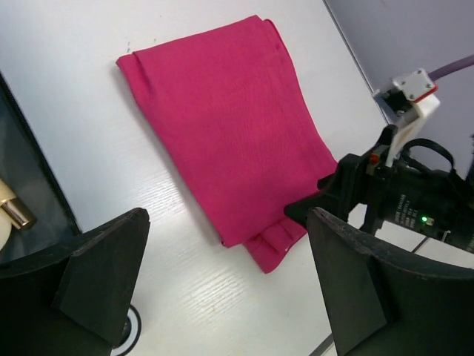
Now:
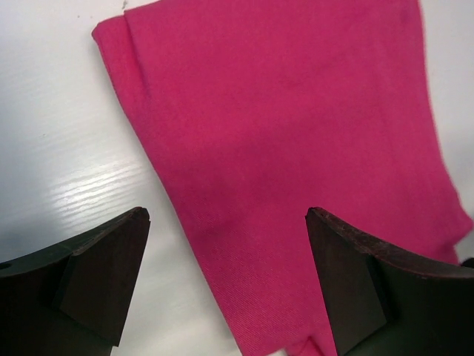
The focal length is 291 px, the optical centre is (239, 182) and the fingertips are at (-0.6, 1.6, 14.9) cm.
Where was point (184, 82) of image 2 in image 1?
[171, 87]
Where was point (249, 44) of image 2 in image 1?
[204, 70]
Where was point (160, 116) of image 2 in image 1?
[160, 104]
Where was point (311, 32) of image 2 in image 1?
[235, 65]
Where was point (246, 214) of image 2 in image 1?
[213, 159]
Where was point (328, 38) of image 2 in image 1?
[244, 69]
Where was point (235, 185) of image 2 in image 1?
[206, 143]
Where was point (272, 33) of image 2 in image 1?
[215, 65]
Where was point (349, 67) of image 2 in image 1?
[258, 84]
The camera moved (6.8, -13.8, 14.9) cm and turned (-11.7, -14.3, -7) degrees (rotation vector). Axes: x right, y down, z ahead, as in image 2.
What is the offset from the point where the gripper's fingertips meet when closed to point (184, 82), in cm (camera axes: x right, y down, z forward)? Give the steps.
Match in image 1: (171, 87)
Lens distortion: small
With the camera's turn undone = (171, 87) rotated by (11.7, 14.3, 7) degrees = (259, 15)
Shift in x = 259 - 184 = 75 px
Pixels from centre = 259 - 239 = 20 px
Depth = (focal length · move right - pixels from centre · move ahead) / shift = (291 · 6.8 - 20 · 14.9) / 75 = (1978.8 - 298) / 75 = 1680.8 / 75 = 22.4 cm
Right of the camera = (x - centre x) · depth / focal length = (184 - 239) · 22.4 / 291 = -4.2 cm
Down from the camera = (y - centre y) · depth / focal length = (82 - 182) · 22.4 / 291 = -7.7 cm
From the fingertips = (right, down, depth) - fingertips = (-4.2, -7.7, 22.4) - (-0.6, 1.6, 14.9) = (-3.6, -9.3, 7.5) cm
Between the fingers? no
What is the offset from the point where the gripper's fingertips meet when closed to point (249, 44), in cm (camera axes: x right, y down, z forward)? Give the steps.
Match in image 1: (204, 70)
Lens distortion: small
With the camera's turn undone = (204, 70) rotated by (11.7, 14.3, 7) degrees = (297, -6)
Shift in y = -6 - 44 = -50 px
Pixels from centre = -6 - 182 = -188 px
Depth = (focal length · move down - pixels from centre · move ahead) / shift = (291 · (-13.8) - (-188) · 14.9) / (-50) = (-4015.8 - (-2801.2)) / (-50) = -1214.6 / (-50) = 24.3 cm
Right of the camera = (x - centre x) · depth / focal length = (249 - 239) · 24.3 / 291 = 0.8 cm
Down from the camera = (y - centre y) · depth / focal length = (44 - 182) · 24.3 / 291 = -11.5 cm
From the fingertips = (right, down, depth) - fingertips = (0.8, -11.5, 24.3) - (-0.6, 1.6, 14.9) = (1.4, -13.1, 9.4) cm
Between the fingers? no
